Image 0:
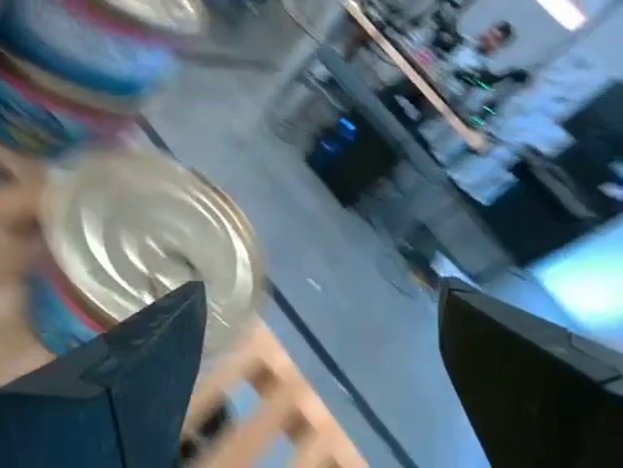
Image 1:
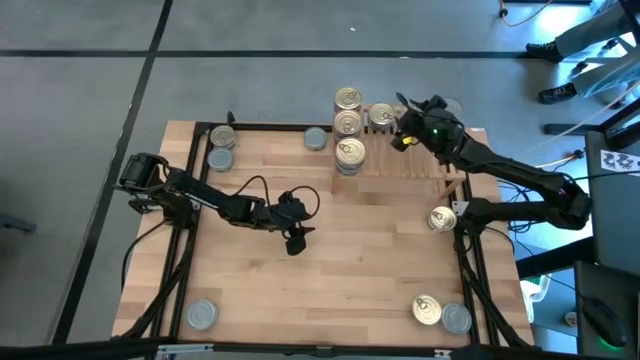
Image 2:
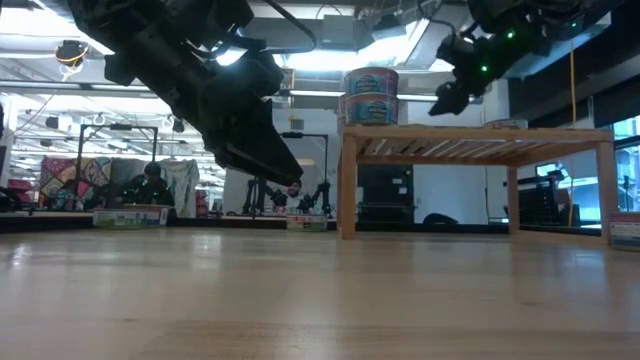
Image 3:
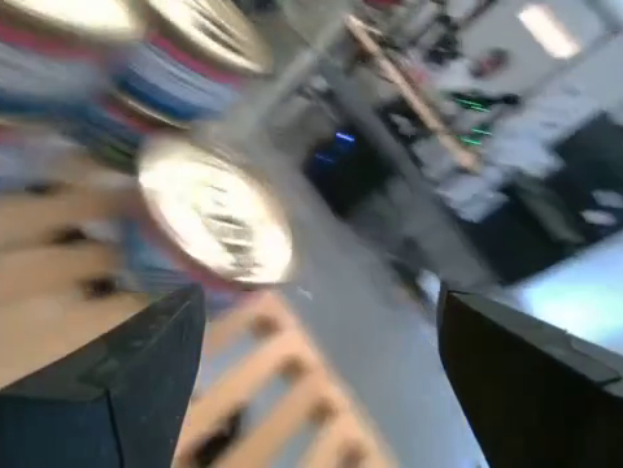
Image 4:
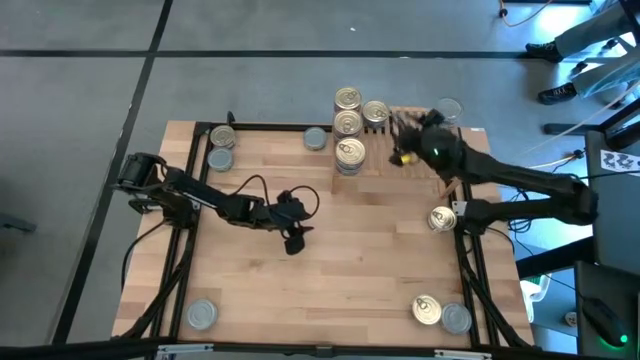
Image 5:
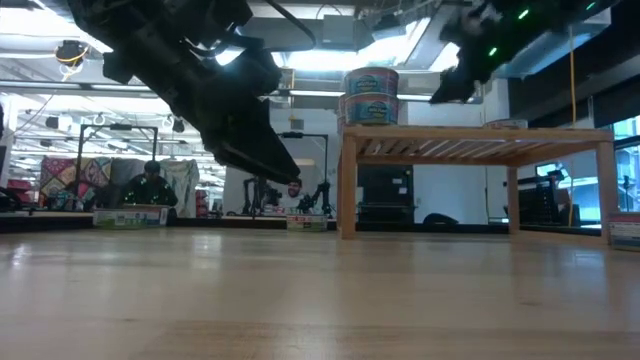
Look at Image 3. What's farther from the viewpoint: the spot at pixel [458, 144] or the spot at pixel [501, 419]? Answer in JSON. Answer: {"value": "spot at pixel [458, 144]"}
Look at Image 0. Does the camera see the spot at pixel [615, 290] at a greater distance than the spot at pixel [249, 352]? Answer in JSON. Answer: {"value": true}
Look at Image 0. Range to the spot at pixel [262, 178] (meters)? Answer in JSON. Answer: {"value_m": 2.28}
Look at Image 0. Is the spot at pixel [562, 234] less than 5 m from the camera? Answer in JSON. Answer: {"value": true}
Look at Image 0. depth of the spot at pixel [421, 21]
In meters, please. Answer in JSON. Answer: {"value_m": 2.93}
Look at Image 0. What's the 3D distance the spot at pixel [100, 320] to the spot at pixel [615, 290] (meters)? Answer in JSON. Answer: {"value_m": 4.43}
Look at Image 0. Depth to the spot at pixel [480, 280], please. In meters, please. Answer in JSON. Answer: {"value_m": 3.01}
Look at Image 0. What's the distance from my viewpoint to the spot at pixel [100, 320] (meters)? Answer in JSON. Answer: {"value_m": 0.13}
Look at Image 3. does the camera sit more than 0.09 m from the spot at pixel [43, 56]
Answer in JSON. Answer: {"value": true}
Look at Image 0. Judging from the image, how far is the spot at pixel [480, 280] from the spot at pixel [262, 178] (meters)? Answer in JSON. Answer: {"value_m": 1.71}
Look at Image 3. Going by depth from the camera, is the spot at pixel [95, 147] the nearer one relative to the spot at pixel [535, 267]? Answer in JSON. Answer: {"value": true}
